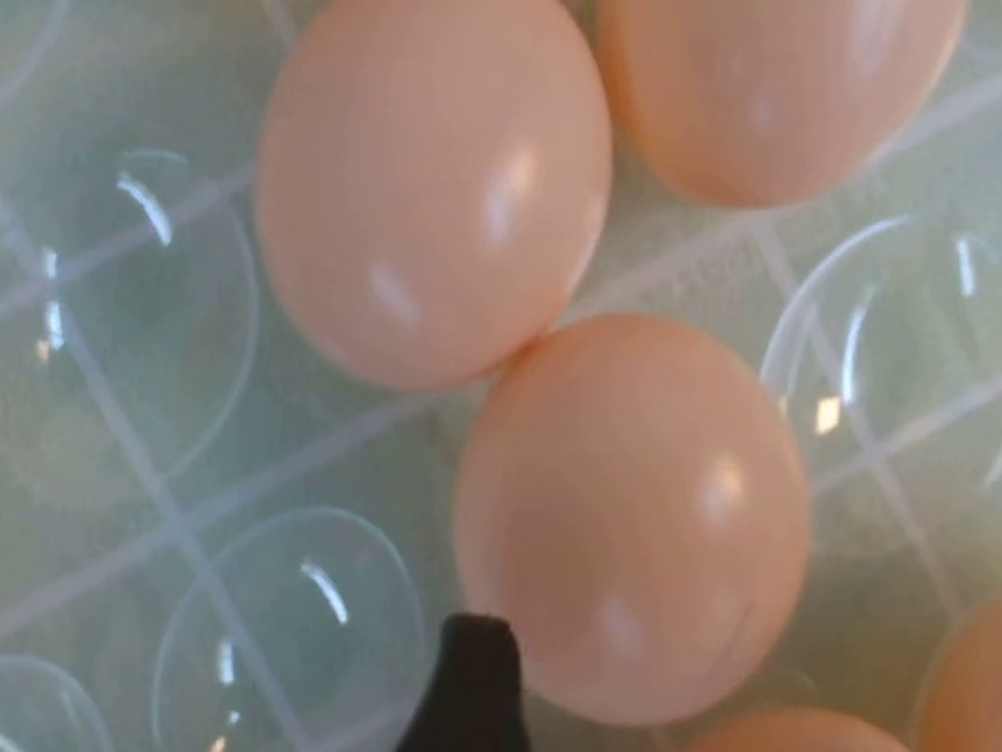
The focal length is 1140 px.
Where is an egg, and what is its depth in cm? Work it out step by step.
Pixel: (435, 158)
Opposite edges: (256, 194), (608, 194)
Apparent size = 608 − 256 = 352 px
Physical size ≈ 4.2 cm
Distance from the camera = focal length × physical size ÷ apparent size = 1140 × 4.2 ÷ 352 = 13.6 cm
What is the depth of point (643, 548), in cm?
12.8
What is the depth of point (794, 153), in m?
0.135
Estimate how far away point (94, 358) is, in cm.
16.4
